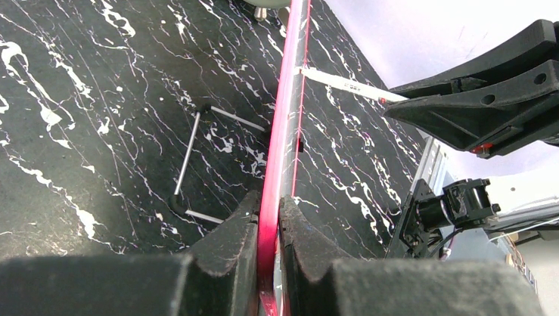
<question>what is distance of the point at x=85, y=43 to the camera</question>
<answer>36.0 cm</answer>
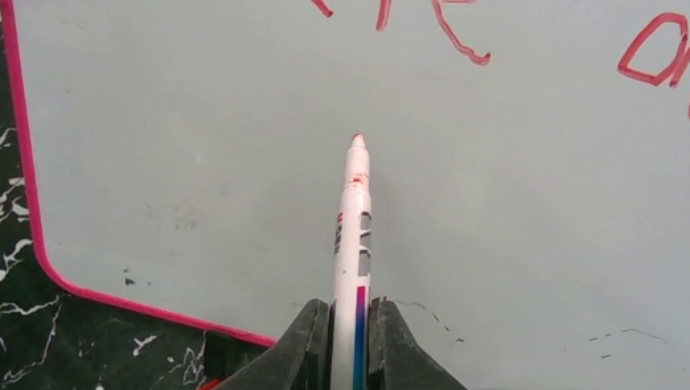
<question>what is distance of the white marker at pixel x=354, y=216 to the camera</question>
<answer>16.1 cm</answer>
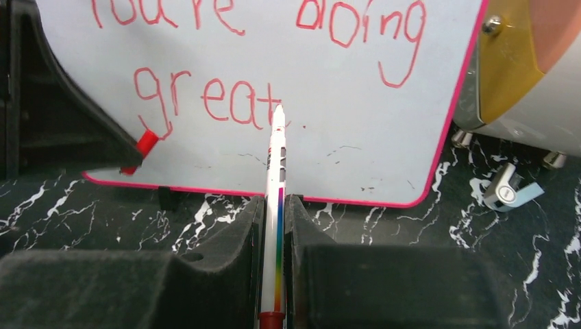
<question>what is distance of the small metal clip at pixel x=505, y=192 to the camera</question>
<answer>36.9 cm</answer>
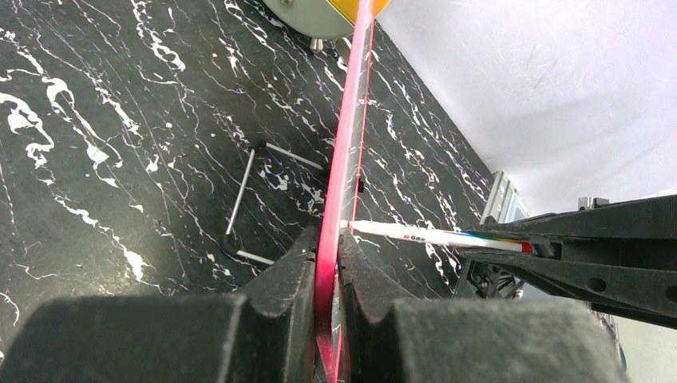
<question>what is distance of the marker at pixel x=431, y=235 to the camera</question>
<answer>23.6 cm</answer>
